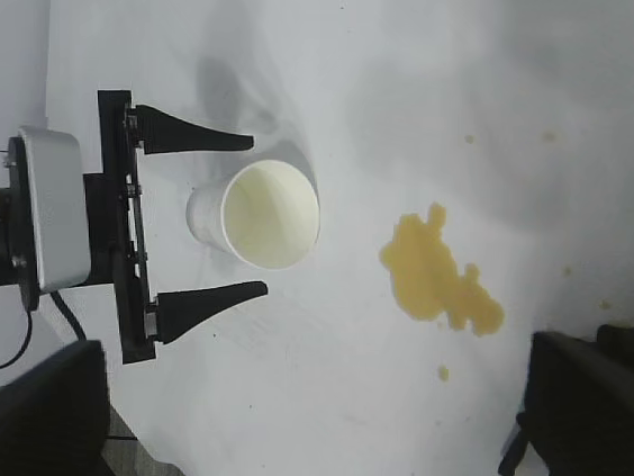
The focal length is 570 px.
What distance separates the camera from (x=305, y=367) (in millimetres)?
393

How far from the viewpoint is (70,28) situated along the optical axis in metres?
0.672

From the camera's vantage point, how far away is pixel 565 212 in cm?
26.1

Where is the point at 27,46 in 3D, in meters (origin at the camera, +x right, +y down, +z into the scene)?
(-0.373, -0.246, 0.739)

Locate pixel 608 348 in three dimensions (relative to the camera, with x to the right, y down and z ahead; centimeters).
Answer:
(10.8, 4.1, 21.9)

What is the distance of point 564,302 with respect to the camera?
0.863 feet

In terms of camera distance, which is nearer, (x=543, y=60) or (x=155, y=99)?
(x=543, y=60)

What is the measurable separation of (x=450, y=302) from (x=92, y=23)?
1.704ft

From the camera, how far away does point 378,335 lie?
34.4 centimetres

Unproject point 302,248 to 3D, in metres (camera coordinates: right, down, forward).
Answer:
(-0.009, 0.007, 0.374)

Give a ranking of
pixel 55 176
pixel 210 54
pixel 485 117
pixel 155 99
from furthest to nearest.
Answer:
pixel 155 99 > pixel 210 54 > pixel 485 117 > pixel 55 176

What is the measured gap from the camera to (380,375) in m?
0.344

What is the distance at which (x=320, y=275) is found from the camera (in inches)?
14.87

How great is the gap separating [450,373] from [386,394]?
49 mm

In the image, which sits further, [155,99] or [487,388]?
[155,99]

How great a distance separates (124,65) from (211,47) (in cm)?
15.6

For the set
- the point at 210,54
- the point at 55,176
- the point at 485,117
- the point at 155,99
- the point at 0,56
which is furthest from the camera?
the point at 0,56

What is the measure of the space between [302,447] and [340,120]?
8.70 inches

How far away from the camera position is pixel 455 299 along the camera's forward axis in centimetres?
30.4

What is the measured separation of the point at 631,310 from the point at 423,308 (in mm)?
104

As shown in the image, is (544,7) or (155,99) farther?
(155,99)

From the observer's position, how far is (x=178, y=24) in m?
0.496

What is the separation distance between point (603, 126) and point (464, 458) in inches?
6.98
